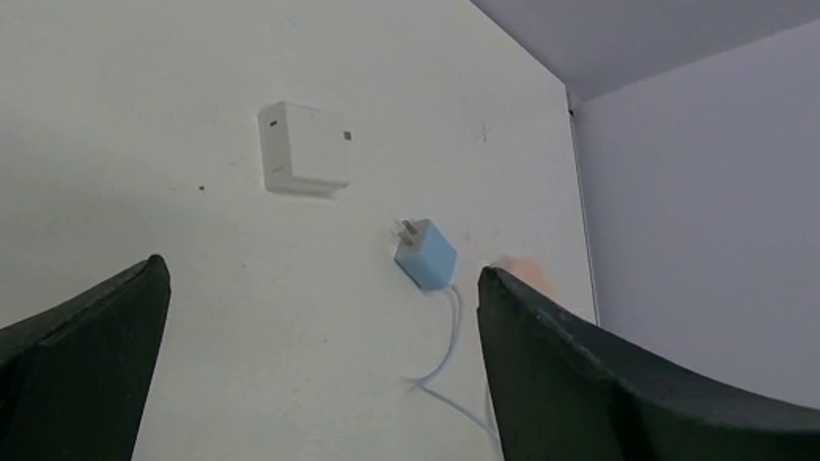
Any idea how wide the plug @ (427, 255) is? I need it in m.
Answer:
About 0.058 m across.
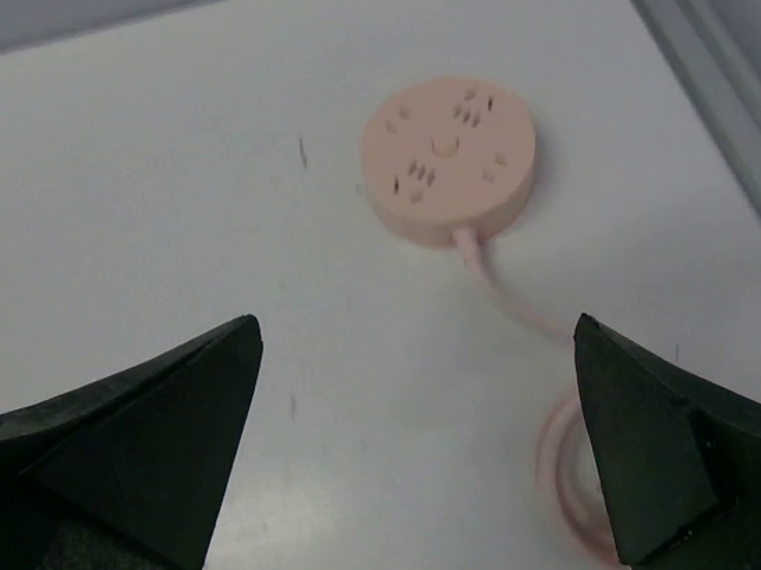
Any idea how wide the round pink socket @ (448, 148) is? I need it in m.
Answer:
About 0.091 m across.
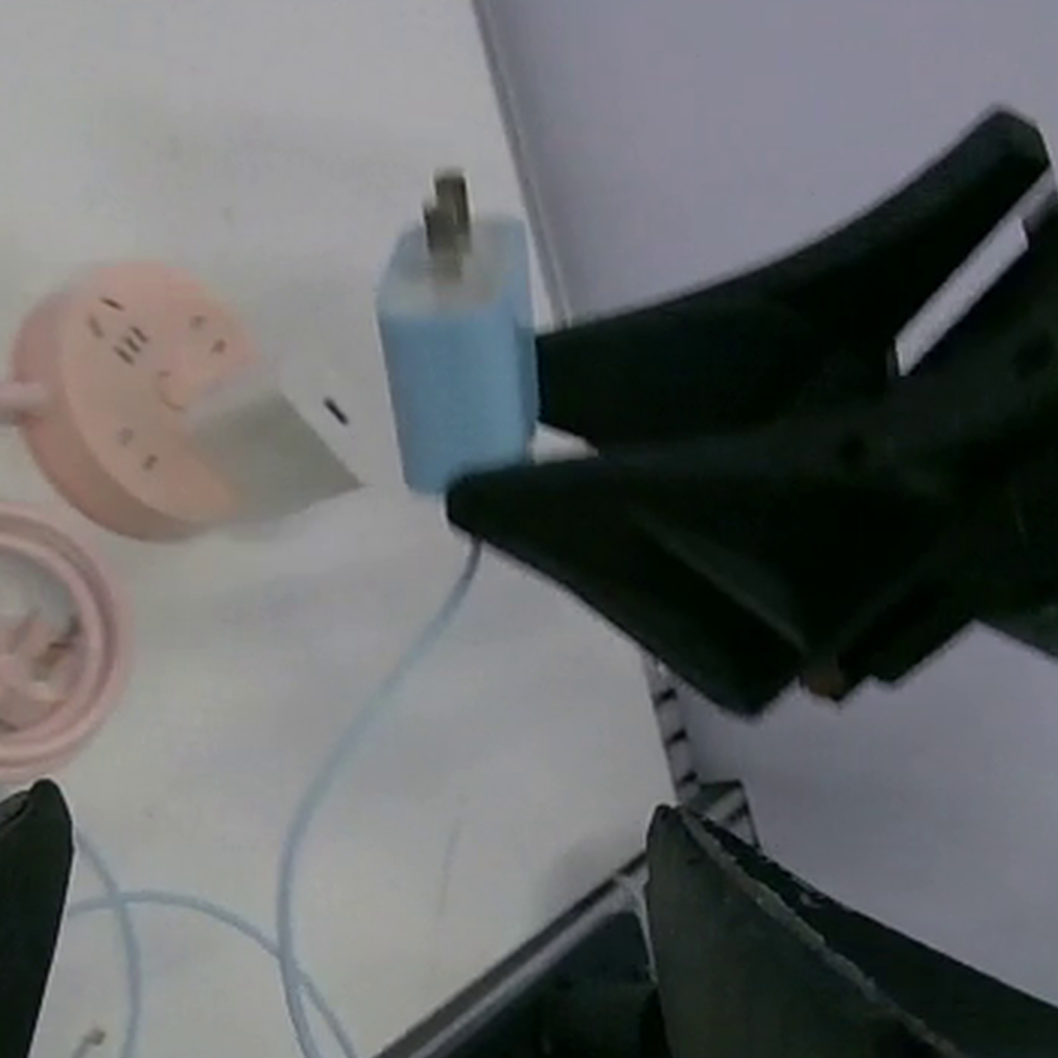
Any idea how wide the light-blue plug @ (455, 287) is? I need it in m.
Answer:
About 0.030 m across.
